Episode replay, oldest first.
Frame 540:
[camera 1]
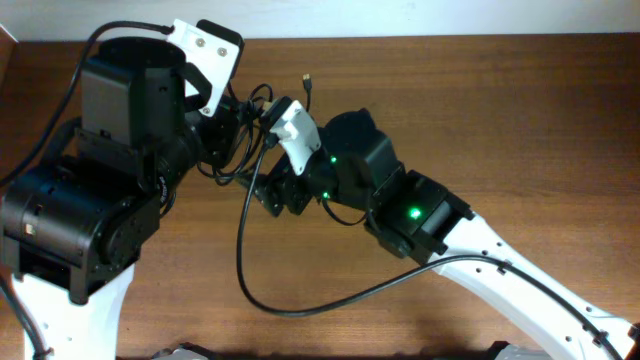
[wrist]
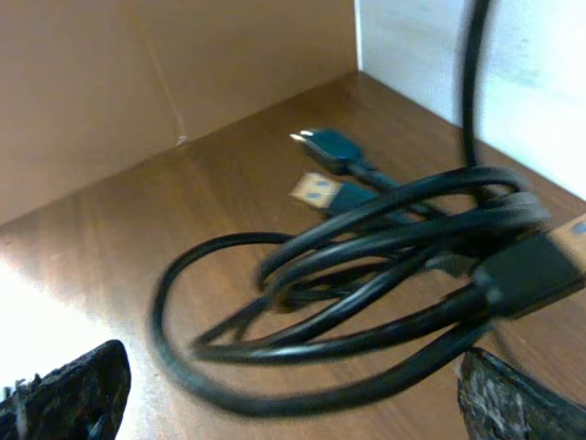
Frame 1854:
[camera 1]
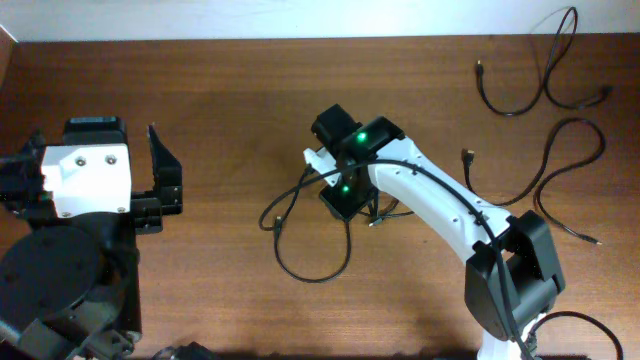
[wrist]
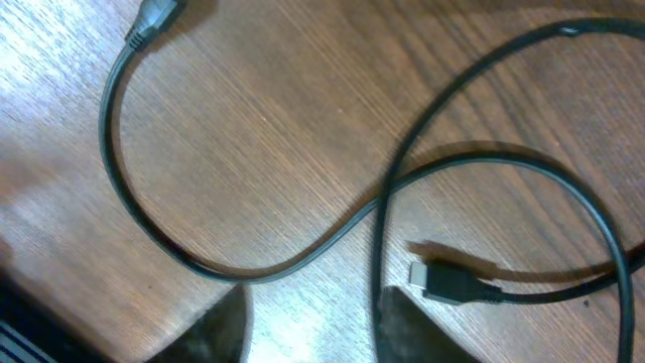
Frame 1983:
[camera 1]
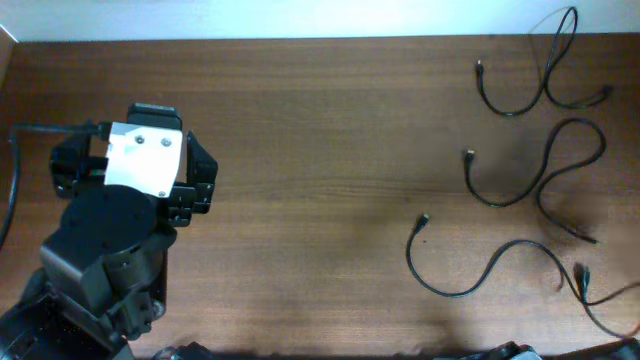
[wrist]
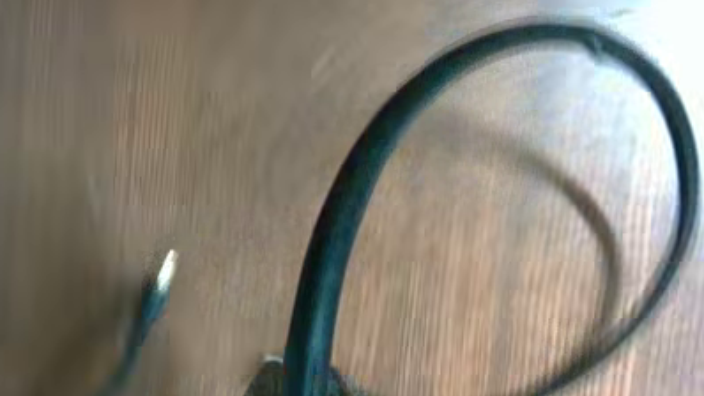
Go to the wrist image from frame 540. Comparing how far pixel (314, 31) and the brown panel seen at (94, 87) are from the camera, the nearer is the brown panel seen at (94, 87).
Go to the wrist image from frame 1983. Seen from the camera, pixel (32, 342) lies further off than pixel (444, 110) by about 36 millimeters.
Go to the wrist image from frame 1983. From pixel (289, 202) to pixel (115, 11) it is 115 millimeters.
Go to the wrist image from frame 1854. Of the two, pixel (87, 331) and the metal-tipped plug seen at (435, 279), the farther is pixel (87, 331).
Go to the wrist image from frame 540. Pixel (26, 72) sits 597 millimeters from the camera.
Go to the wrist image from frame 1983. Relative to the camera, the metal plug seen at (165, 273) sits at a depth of 251 millimeters.
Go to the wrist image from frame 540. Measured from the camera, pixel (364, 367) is 434 millimeters away.
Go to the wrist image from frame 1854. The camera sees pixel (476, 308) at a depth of 196 millimeters.
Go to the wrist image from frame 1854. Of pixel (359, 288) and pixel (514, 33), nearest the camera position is pixel (514, 33).
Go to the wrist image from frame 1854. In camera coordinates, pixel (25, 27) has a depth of 182 millimeters.
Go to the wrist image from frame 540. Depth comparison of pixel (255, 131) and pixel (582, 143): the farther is pixel (255, 131).
